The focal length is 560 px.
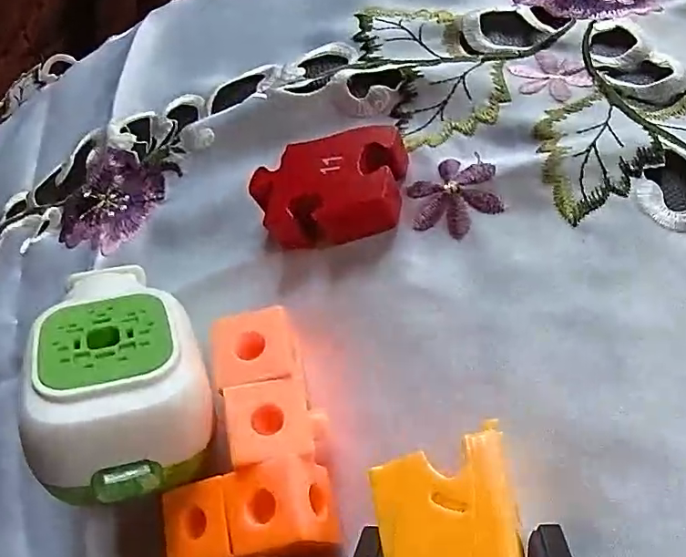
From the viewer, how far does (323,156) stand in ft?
0.549

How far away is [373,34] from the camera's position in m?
0.212

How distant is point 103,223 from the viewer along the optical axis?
21.0cm

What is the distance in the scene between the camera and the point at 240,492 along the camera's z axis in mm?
118

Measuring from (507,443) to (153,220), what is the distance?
0.148m

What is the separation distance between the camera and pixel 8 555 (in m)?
0.155

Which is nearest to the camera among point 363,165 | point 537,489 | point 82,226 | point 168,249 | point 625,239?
point 537,489

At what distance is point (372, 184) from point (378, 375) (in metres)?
0.053

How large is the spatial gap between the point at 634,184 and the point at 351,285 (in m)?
0.086

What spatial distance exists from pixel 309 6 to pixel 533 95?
0.409ft

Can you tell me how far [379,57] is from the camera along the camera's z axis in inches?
7.93

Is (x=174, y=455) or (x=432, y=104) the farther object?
(x=432, y=104)

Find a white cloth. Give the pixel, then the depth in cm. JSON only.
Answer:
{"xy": [645, 342], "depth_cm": 12.1}

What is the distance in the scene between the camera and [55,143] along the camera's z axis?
26.2 centimetres

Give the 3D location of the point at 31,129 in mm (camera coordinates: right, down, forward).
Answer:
(-184, -94, 285)

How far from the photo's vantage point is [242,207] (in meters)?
0.188

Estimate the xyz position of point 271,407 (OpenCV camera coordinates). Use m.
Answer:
(-0.017, 0.029, 0.127)

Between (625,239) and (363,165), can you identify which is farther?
(363,165)
